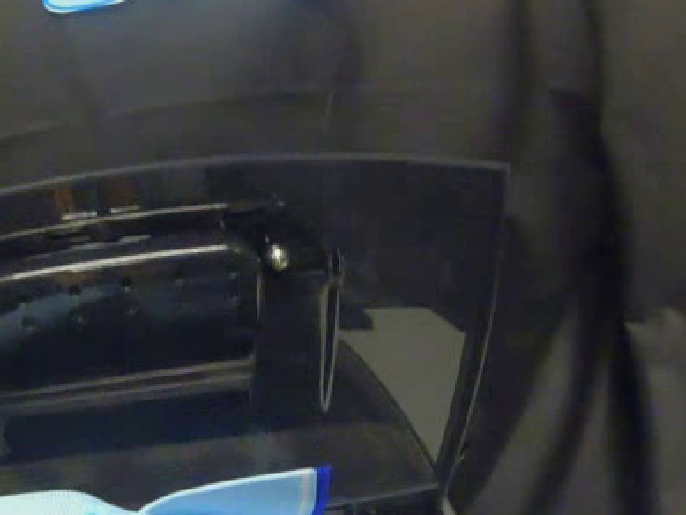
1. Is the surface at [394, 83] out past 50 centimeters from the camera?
Yep
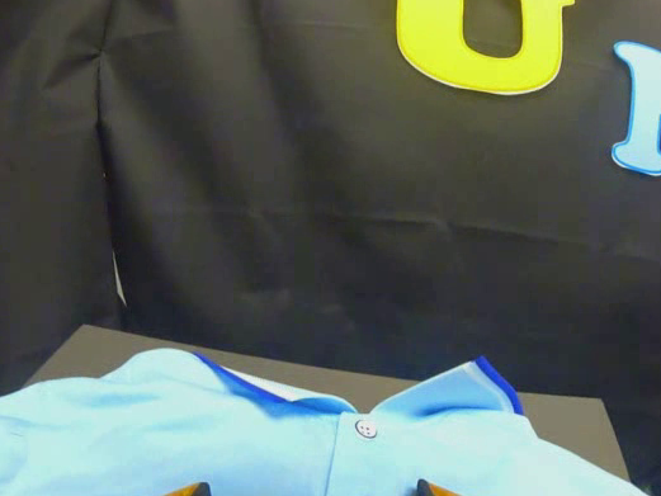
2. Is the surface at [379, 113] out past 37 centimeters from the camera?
Yep
